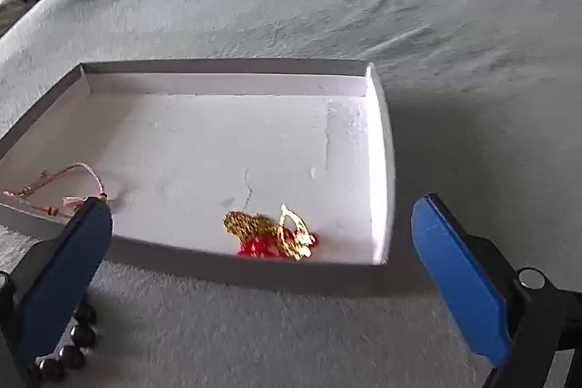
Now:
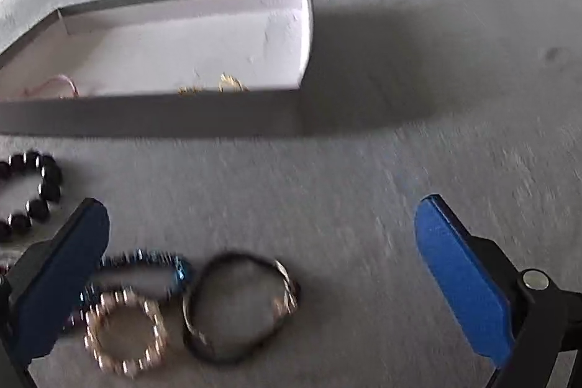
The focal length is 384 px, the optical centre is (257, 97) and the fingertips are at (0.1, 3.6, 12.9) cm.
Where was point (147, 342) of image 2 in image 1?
out of view
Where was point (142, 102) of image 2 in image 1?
[193, 256]
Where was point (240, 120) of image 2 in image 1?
[307, 281]
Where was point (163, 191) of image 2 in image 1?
[218, 355]
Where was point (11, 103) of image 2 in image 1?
[28, 215]
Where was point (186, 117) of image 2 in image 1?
[244, 273]
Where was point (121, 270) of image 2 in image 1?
out of view
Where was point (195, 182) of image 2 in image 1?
[255, 347]
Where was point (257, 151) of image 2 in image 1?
[324, 311]
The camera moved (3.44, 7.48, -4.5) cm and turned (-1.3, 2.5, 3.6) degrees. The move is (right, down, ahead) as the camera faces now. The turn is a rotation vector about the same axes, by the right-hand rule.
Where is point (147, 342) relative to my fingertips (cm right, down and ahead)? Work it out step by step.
Match in image 1: out of view, so can't triangulate
Depth ~ 13.5 cm
Right of the camera ~ -4.7 cm
Down from the camera ~ 10.5 cm
Offset = (right, down, depth) - fingertips = (-4.7, 10.5, 13.5) - (0.1, 3.6, 12.9) = (-4.8, 6.9, 0.6) cm
Between the fingers? no
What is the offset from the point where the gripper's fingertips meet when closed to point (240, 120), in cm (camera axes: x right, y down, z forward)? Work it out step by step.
Match in image 1: (307, 281)
Lens distortion: too large to triangulate
Depth ~ 22.6 cm
Right of the camera = (x - centre x) * depth / focal length = (240 - 257) * 22.6 / 384 = -1.0 cm
Down from the camera = (y - centre y) * depth / focal length = (120 - 97) * 22.6 / 384 = 1.4 cm
Offset = (right, down, depth) - fingertips = (-1.0, 1.4, 22.6) - (0.1, 3.6, 12.9) = (-1.1, -2.2, 9.7) cm
Between the fingers? no
